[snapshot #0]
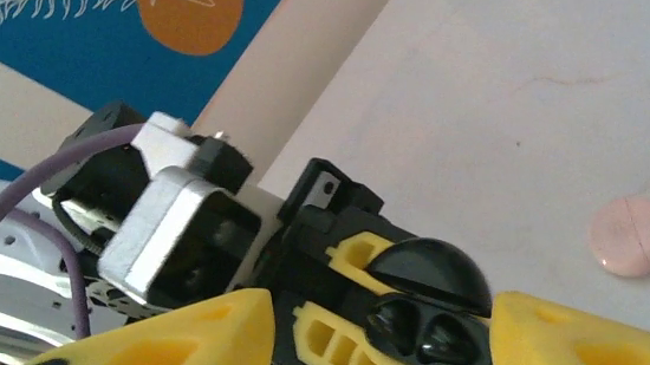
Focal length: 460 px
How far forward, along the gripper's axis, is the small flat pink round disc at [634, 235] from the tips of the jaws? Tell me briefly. 152 millimetres forward.
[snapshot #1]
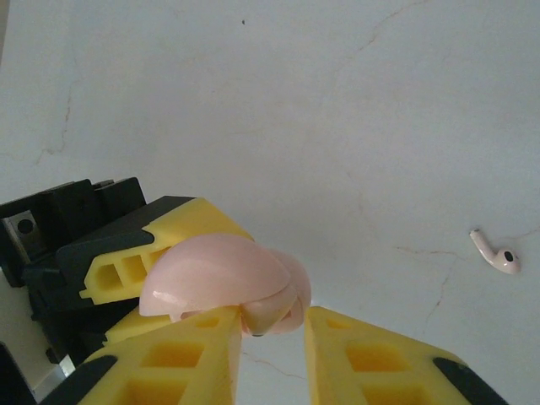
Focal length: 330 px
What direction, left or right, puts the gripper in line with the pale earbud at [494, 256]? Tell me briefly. My answer: right.
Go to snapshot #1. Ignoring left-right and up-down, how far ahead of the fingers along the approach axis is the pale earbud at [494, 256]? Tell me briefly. About 98 millimetres along the axis.
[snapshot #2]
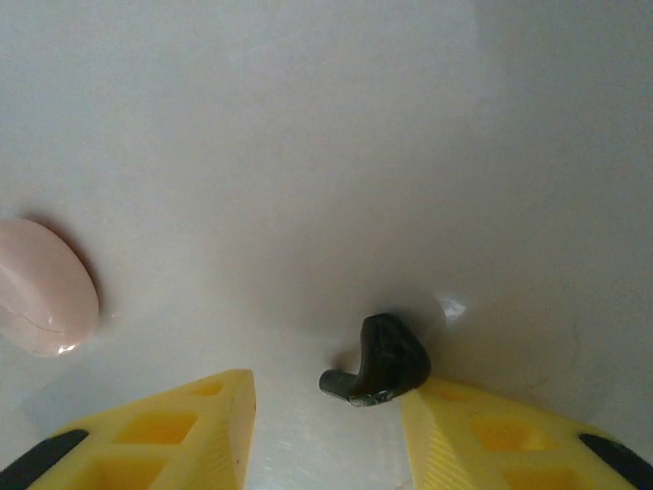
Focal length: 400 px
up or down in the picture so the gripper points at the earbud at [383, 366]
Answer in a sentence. The answer is up.
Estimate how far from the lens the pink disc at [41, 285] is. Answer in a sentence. The depth is 117 millimetres.
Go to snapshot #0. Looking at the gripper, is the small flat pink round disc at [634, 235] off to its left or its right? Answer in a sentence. I'm going with right.
